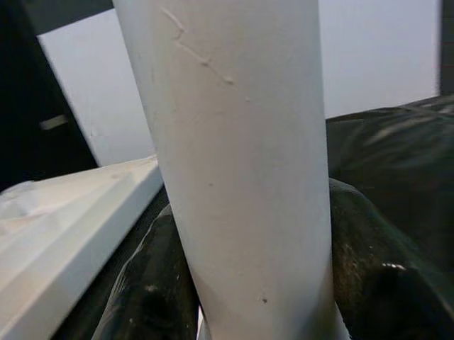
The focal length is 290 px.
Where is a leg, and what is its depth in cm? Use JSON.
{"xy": [241, 163], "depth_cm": 5.5}
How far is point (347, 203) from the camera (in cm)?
6.6
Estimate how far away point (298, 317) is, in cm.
6.2
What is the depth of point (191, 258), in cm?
6.4
